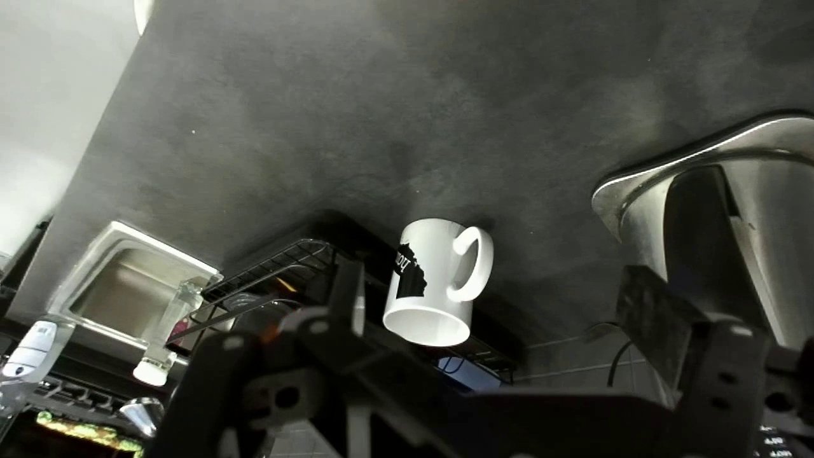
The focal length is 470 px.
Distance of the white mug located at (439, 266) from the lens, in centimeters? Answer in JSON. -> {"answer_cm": 45.7}
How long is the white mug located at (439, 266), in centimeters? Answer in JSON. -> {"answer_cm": 13.3}
